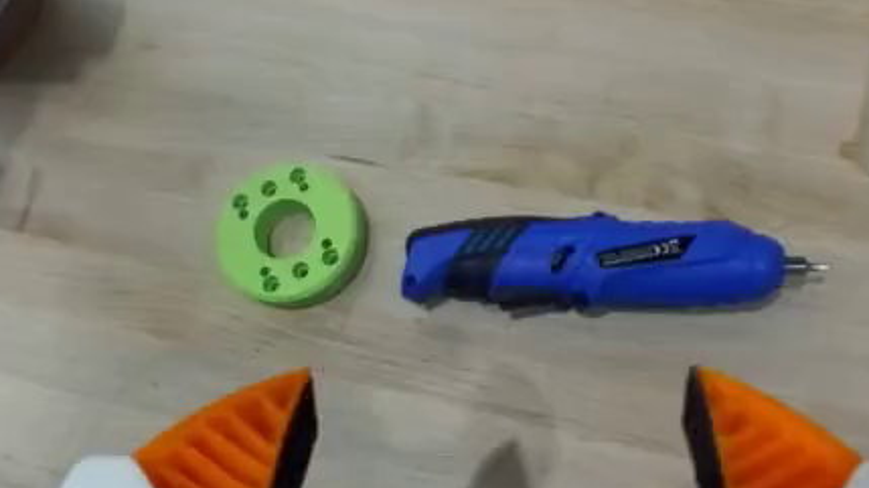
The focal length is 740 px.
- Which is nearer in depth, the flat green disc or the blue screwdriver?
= blue screwdriver
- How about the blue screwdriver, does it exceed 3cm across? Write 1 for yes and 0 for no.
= 1
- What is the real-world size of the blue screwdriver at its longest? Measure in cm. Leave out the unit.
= 22.0
